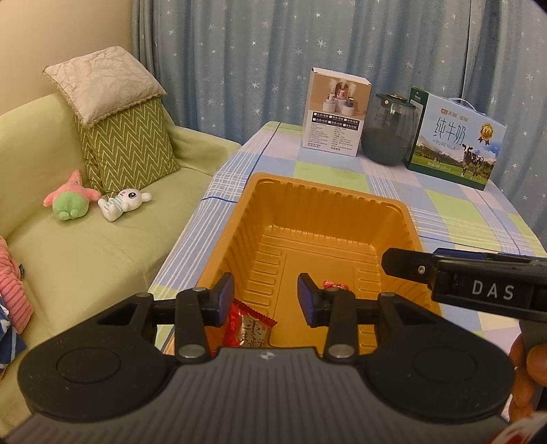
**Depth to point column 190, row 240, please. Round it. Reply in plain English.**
Point column 190, row 240 is at a depth of 32 centimetres.

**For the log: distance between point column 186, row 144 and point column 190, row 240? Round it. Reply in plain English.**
The real-world distance between point column 186, row 144 and point column 190, row 240 is approximately 90 centimetres.

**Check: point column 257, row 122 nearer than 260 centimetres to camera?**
Yes

